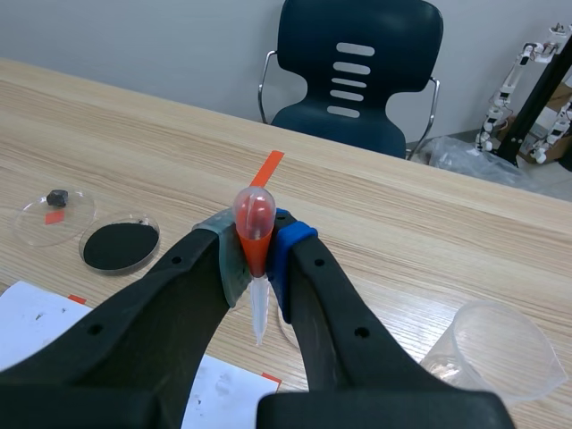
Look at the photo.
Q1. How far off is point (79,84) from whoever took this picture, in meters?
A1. 0.647

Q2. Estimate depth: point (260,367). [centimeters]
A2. 32.8

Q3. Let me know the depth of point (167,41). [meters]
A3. 1.049

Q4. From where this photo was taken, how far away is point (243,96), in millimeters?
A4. 1190

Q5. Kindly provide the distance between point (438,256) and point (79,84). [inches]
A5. 27.0

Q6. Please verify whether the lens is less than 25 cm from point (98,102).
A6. Nope

